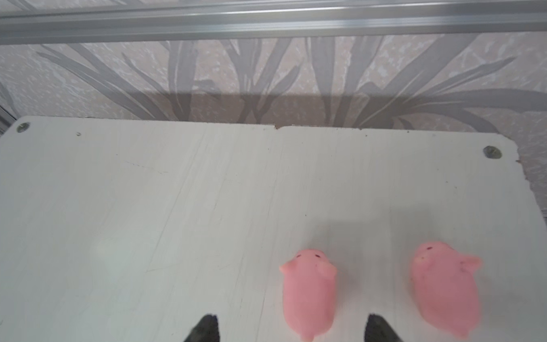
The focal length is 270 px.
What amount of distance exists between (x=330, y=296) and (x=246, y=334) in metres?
0.06

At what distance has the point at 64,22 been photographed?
370 mm

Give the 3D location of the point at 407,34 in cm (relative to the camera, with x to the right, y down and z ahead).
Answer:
(14.6, -13.9, 28.9)

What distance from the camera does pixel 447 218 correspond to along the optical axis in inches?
7.13

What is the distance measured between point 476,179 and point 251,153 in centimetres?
17.7

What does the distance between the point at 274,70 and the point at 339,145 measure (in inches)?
8.28

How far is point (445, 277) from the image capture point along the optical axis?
0.14m

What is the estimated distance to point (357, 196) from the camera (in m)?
0.20

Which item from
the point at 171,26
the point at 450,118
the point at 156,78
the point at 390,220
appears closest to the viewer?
the point at 390,220

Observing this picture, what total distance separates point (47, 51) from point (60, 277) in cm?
41.4

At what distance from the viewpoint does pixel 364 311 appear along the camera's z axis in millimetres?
160

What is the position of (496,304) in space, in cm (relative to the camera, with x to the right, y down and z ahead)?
(12.8, 7.1, 14.9)

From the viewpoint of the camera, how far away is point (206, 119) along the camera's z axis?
513mm

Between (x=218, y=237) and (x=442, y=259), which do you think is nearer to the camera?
(x=442, y=259)

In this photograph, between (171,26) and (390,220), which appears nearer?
(390,220)

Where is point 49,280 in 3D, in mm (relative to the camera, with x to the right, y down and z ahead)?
(-165, 75, 211)

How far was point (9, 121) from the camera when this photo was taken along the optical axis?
2.046ft

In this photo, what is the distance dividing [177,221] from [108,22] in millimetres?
287

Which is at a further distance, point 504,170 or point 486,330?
point 504,170

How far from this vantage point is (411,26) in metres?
0.28

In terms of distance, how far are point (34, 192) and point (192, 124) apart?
15.1cm

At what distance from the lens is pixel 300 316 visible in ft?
0.48

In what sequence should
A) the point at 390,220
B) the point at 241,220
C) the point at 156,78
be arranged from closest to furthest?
the point at 390,220
the point at 241,220
the point at 156,78
